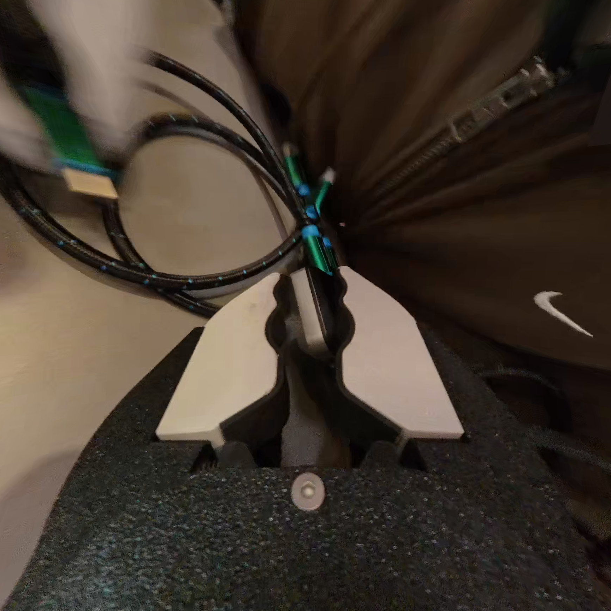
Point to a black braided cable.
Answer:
(191, 281)

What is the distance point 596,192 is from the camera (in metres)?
0.108

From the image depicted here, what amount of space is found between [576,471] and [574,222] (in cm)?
17.8

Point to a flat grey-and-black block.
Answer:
(307, 310)

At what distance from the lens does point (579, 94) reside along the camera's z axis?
0.321ft

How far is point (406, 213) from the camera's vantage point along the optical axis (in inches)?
6.44

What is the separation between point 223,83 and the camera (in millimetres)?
201

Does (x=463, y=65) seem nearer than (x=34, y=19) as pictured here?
No

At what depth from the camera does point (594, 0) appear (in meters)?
0.085

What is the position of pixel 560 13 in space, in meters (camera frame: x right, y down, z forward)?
(0.087, -0.100, 0.093)

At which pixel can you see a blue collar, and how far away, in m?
(311, 231), 0.164 m

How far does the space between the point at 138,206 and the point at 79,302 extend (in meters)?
0.053

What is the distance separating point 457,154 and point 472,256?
52mm

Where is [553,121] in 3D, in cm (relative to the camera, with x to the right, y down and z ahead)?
(9.6, -7.1, 10.6)

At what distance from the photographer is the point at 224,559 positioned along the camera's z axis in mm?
43

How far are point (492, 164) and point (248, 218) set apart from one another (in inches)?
5.19

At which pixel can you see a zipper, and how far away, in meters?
(485, 124), 0.118 meters

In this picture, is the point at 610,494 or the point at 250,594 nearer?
the point at 250,594

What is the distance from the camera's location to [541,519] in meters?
0.050

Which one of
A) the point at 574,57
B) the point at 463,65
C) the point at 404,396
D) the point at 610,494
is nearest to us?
the point at 404,396

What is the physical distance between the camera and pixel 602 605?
4.2cm
